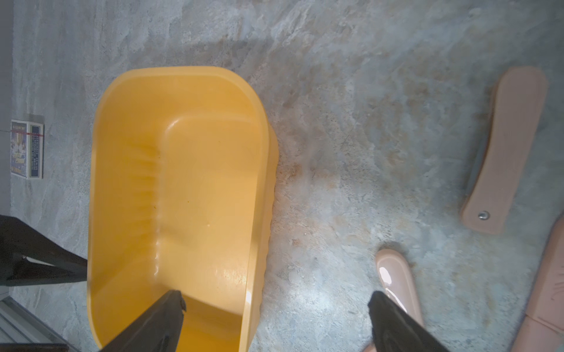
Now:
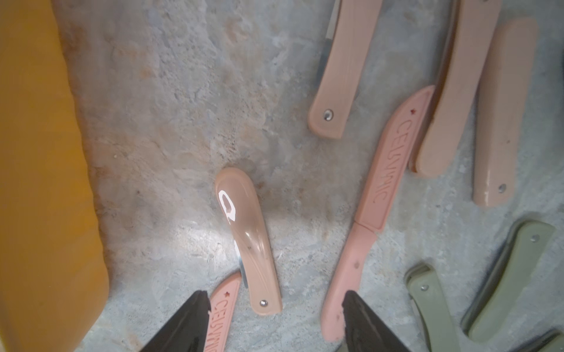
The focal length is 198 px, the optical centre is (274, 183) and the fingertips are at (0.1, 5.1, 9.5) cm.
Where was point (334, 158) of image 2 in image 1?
[492, 249]
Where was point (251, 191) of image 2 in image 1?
[406, 269]
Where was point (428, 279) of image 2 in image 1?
out of view
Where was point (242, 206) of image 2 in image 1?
[399, 280]
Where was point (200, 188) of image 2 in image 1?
[360, 260]
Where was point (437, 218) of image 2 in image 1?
out of view
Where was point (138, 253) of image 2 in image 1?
[309, 301]
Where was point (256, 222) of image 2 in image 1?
[410, 295]
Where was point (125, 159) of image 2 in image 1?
[311, 235]
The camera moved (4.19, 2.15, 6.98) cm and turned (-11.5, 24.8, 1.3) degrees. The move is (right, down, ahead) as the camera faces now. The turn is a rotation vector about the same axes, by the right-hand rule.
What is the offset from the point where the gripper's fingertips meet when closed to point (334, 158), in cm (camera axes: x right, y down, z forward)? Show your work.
In image 1: (492, 249)
Lens distortion: small, but non-square pixels can throw off triangulation
Estimated depth ≈ 12.6 cm
Right of the camera = (x − centre x) × depth ÷ focal length = (334 − 274) × 12.6 ÷ 198 = 3.8 cm
Down from the camera = (y − centre y) × depth ÷ focal length = (158 − 183) × 12.6 ÷ 198 = -1.6 cm
From the fingertips = (right, down, depth) − fingertips = (3.8, -1.6, 12.6) − (0.1, 5.1, 9.5) = (3.7, -6.7, 3.1) cm
Between the fingers? no
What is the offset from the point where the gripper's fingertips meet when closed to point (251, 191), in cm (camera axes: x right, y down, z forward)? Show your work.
In image 1: (406, 269)
Lens distortion: small
Without the rotation = (406, 269) rotated by (11.5, -24.8, -1.3) degrees = (302, 214)
Disparity in x = 302 − 251 = 51 px
Pixels from centre = 302 − 274 = 28 px
Depth = (focal length × move right − pixels from centre × move ahead) ÷ disparity = (198 × 4.19 − 28 × 6.98) ÷ 51 = (829.62 − 195.44) ÷ 51 = 634.18 ÷ 51 = 12.4 cm
Right of the camera = (x − centre x) × depth ÷ focal length = (251 − 274) × 12.4 ÷ 198 = -1.4 cm
Down from the camera = (y − centre y) × depth ÷ focal length = (191 − 183) × 12.4 ÷ 198 = 0.5 cm
From the fingertips = (right, down, depth) − fingertips = (-1.4, 0.5, 12.4) − (0.1, 5.1, 9.5) = (-1.5, -4.6, 2.9) cm
Between the fingers? no
